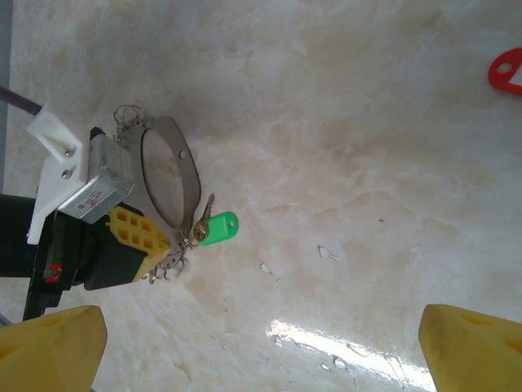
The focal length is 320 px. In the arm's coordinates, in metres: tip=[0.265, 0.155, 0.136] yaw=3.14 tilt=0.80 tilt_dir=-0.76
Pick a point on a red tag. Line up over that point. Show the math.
Red tag: pixel (505, 72)
Going straight down, the gripper lands at: (386, 268)
Error right in the picture ~ 0.063 m
Error up in the picture ~ 0.103 m
Picture right, in the arm's axes = (cos(yaw), sin(yaw)) = (cos(3.14), sin(3.14)) = (-1.000, 0.002)
Picture up, in the arm's axes = (-sin(yaw), cos(yaw)) = (-0.002, -1.000)
Move = error right * picture right + error up * picture up = 0.063 * (-1.000, 0.002) + 0.103 * (-0.002, -1.000) = (-0.063, -0.103) m
Goal = tip + move = (0.265, 0.155) + (-0.063, -0.103) = (0.202, 0.052) m
Distance to move = sqrt((-0.063)**2 + (-0.103)**2) = 0.121 m
Lined up before moving (within 0.02 m)? 0.121 >= 0.02, so no
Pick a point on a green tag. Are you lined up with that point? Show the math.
Green tag: pixel (218, 228)
Going straight down, the gripper lands at: (386, 268)
Error right in the picture ~ -0.136 m
Error up in the picture ~ 0.023 m
Picture right, in the arm's axes = (cos(yaw), sin(yaw)) = (cos(3.14), sin(3.14)) = (-1.000, 0.002)
Picture up, in the arm's axes = (-sin(yaw), cos(yaw)) = (-0.002, -1.000)
Move = error right * picture right + error up * picture up = -0.136 * (-1.000, 0.002) + 0.023 * (-0.002, -1.000) = (0.136, -0.023) m
Goal = tip + move = (0.265, 0.155) + (0.136, -0.023) = (0.401, 0.132) m
Distance to move = sqrt(0.136**2 + (-0.023)**2) = 0.138 m
Lined up (within 0.02 m)? 0.138 >= 0.02, so no
